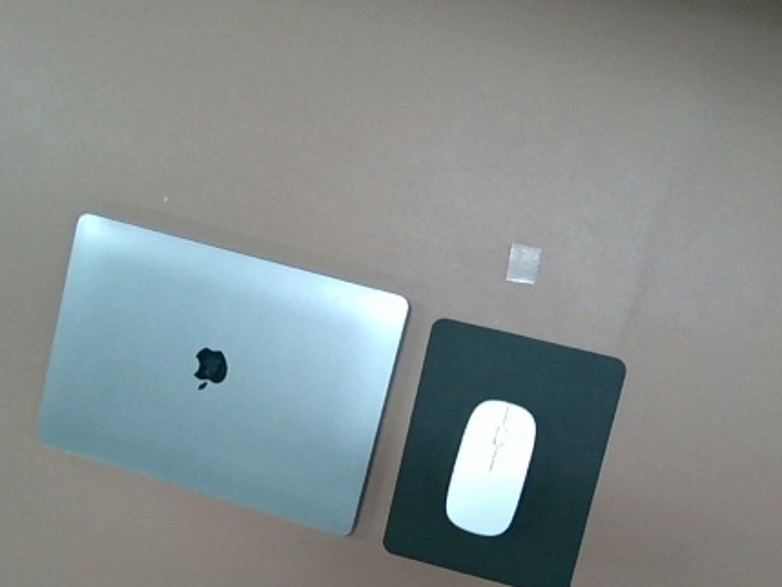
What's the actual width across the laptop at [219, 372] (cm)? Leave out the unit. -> 20.8
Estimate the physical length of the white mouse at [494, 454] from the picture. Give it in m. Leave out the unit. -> 0.114
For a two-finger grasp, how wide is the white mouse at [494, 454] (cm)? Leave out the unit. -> 5.9
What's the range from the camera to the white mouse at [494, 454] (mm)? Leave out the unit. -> 589
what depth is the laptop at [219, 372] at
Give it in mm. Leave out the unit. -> 609
